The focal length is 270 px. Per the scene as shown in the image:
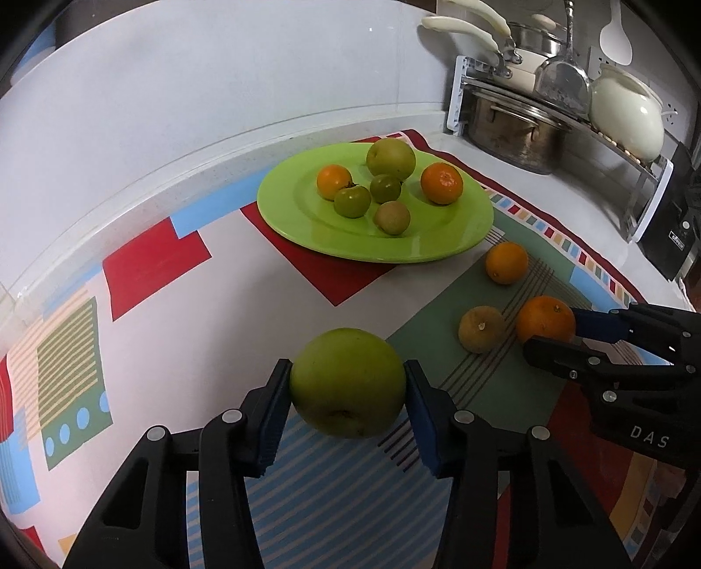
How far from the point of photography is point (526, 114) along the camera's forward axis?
273 mm

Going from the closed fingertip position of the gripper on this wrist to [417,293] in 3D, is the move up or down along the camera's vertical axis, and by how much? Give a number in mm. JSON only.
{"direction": "up", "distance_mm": 37}

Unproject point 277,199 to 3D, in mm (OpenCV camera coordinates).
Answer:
(-61, -85, 219)

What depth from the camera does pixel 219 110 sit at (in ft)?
0.661

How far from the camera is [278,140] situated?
259 millimetres

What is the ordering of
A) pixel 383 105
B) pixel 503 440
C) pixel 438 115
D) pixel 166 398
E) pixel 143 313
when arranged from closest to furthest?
pixel 503 440 < pixel 166 398 < pixel 143 313 < pixel 383 105 < pixel 438 115

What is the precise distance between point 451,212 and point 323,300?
5.74 inches

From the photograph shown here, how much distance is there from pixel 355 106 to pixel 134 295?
34.7 centimetres

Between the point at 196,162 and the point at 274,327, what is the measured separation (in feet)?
0.664

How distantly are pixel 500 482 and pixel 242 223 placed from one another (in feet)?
0.892

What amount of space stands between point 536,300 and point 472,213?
0.357ft

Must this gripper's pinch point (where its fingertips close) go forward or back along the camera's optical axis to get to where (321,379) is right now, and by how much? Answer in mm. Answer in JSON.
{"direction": "back", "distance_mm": 39}

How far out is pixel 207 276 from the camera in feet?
0.610

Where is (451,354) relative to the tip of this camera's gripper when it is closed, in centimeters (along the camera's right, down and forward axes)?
(6.1, -0.1, 1.6)

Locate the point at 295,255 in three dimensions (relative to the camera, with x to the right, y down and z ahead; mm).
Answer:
(-39, -31, 199)

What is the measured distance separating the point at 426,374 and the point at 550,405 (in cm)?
8.7

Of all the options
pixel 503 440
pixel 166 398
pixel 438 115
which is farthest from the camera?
pixel 438 115

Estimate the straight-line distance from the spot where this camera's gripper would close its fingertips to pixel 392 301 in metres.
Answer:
0.059

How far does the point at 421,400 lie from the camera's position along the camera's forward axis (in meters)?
0.085

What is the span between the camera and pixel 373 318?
6.43 inches

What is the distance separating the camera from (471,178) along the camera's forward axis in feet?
0.822

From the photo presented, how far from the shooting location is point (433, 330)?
157 millimetres

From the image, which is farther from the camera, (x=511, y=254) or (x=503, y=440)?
(x=511, y=254)

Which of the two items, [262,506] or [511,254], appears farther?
[511,254]

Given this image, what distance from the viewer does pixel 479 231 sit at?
0.193 m

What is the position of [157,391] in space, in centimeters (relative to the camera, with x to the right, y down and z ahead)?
(-11.6, 5.8, 12.8)

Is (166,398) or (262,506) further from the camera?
(166,398)
